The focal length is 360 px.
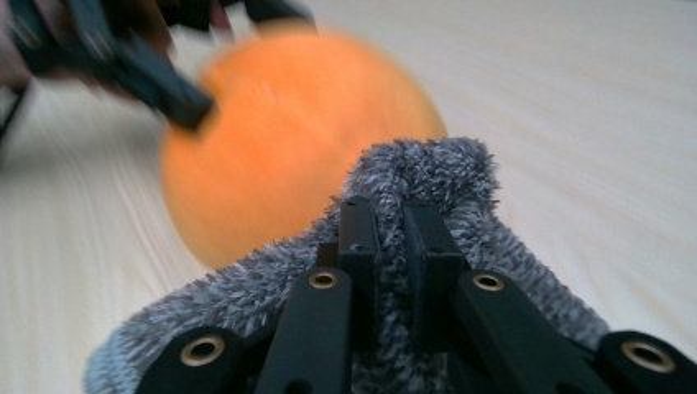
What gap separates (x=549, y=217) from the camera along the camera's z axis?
0.608 feet

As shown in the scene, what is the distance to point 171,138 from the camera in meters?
0.141

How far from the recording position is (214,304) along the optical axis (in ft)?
0.269

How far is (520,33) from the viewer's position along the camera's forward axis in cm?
33.4

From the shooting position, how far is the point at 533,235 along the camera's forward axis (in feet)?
0.586

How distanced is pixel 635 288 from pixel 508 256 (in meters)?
0.098

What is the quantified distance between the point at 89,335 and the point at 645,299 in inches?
9.91

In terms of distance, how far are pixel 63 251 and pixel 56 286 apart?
2.6 centimetres

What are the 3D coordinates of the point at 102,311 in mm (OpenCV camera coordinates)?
(-124, 58, 179)

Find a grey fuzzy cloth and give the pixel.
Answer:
[461, 171]

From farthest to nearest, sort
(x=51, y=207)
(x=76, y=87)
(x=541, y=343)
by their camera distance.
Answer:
(x=76, y=87) > (x=51, y=207) > (x=541, y=343)

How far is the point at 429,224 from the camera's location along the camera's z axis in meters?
0.084

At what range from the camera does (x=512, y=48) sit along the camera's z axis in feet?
1.036

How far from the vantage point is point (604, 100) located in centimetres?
24.8

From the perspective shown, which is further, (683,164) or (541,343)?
(683,164)

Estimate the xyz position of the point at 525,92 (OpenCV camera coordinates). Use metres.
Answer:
(0.132, -0.078, 0.266)

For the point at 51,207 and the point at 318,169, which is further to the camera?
the point at 51,207

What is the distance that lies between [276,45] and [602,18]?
34.9 centimetres
